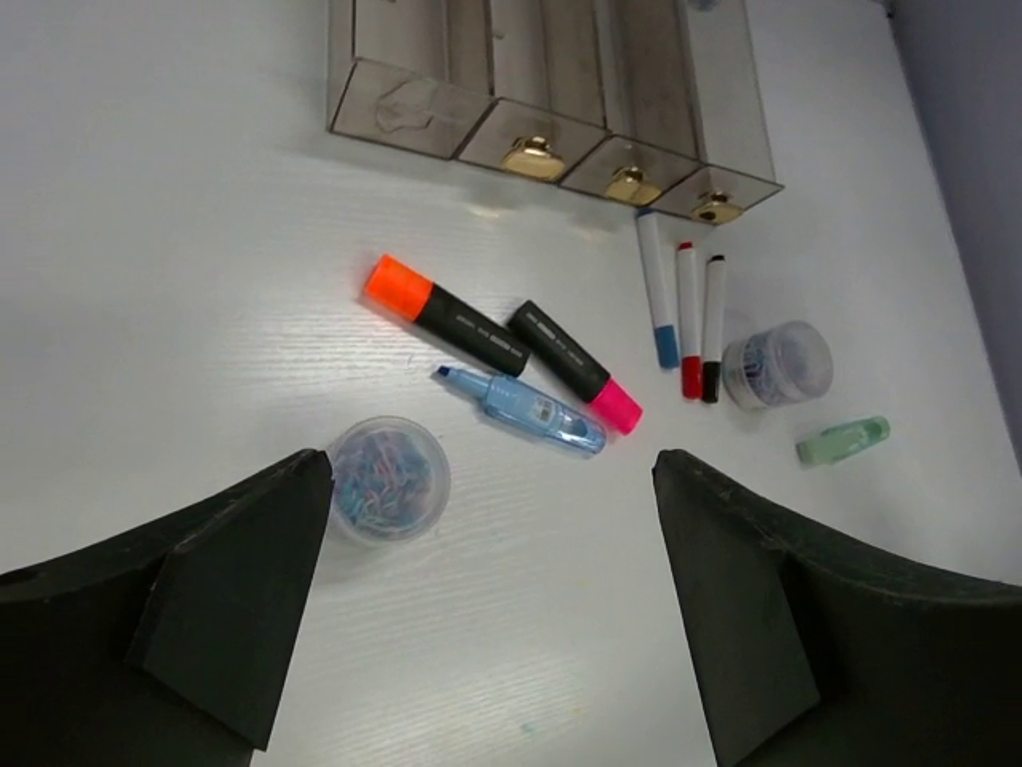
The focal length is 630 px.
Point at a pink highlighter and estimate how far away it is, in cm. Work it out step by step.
Pixel: (545, 336)
Edges: (518, 309), (634, 425)
Apparent size = √((634 − 518)² + (425 − 309)²) = 164 px
Actual size ≈ 10.6 cm
Distance = focal length × actual size / apparent size = 630 × 10.6 / 164 = 40.7 cm
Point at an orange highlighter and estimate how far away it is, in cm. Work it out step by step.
Pixel: (412, 296)
Edges: (373, 272), (524, 366)
Apparent size = √((524 − 373)² + (366 − 272)²) = 178 px
Actual size ≈ 10.3 cm
Distance = focal length × actual size / apparent size = 630 × 10.3 / 178 = 36.5 cm
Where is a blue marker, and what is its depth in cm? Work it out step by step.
Pixel: (513, 403)
Edges: (512, 425), (531, 387)
Apparent size = √((531 − 512)² + (425 − 387)²) = 42 px
Actual size ≈ 2.6 cm
Distance = focal length × actual size / apparent size = 630 × 2.6 / 42 = 39.0 cm
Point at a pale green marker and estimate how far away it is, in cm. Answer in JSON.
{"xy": [835, 443], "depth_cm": 50.6}
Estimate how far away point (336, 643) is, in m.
0.30
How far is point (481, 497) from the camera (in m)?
0.36
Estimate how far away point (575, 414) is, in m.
0.39
